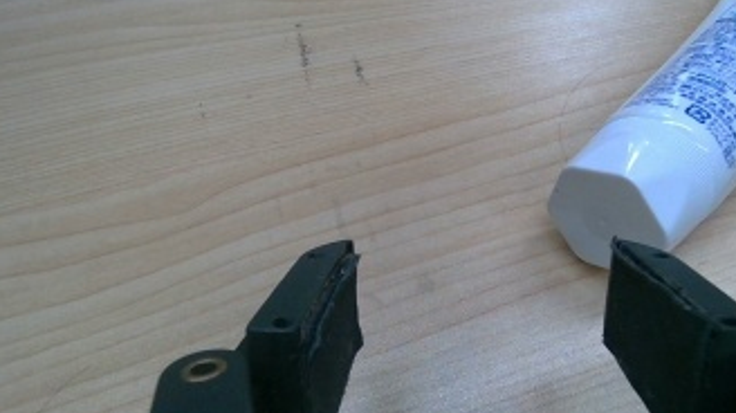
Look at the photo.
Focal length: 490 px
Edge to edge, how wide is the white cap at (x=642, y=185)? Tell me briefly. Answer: A gripper closing on the white cap at (x=642, y=185) needs an opening of about 2 inches.
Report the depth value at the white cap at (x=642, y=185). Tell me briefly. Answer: The distance between the lens and the white cap at (x=642, y=185) is 5 inches.
